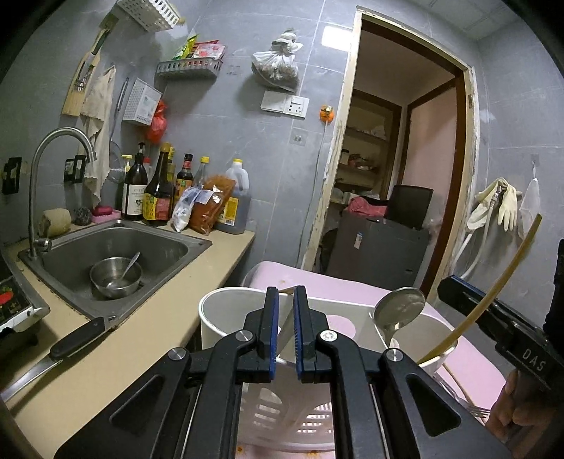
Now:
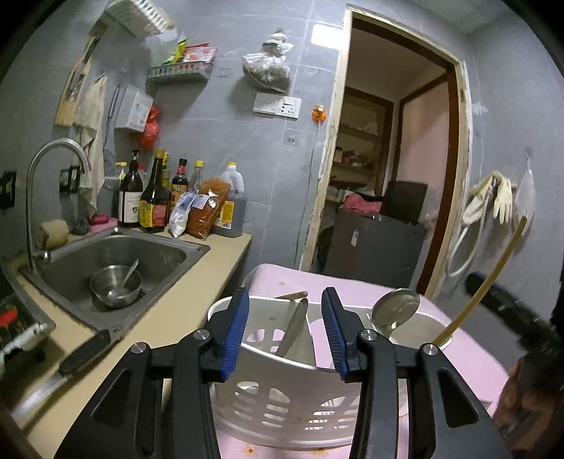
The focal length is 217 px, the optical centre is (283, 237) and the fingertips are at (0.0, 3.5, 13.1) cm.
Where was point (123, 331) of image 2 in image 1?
[119, 320]
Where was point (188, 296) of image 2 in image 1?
[186, 289]
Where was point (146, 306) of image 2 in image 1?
[143, 297]
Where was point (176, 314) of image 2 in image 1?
[173, 306]
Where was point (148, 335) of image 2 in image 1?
[143, 326]
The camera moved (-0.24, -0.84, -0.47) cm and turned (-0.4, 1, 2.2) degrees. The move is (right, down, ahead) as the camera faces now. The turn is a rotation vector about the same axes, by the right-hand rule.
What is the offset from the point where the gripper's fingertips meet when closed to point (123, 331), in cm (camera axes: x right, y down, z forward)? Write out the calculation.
In image 1: (119, 320)
Lens distortion: too large to triangulate
Estimated depth ≈ 20.1 cm
Right of the camera ≈ -20.4 cm
Down from the camera ≈ 12.0 cm
From the fingertips = (right, down, depth) − fingertips = (-20.4, 12.0, 20.1) − (0.0, 3.5, 13.1) = (-20.4, 8.5, 7.0) cm
Between the fingers? no
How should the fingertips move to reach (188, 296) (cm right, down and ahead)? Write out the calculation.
In image 1: (186, 289)
Lens distortion: small
With the camera's turn undone = (186, 289) rotated by (0.4, -1, -2.2) degrees = (184, 292)
Parallax in x = 184 − 188 = -4 px, too small to triangulate
Estimated depth ≈ 33.5 cm
Right of the camera ≈ -16.3 cm
Down from the camera ≈ 9.9 cm
From the fingertips = (right, down, depth) − fingertips = (-16.3, 9.9, 33.5) − (0.0, 3.5, 13.1) = (-16.3, 6.4, 20.4) cm
Between the fingers? no
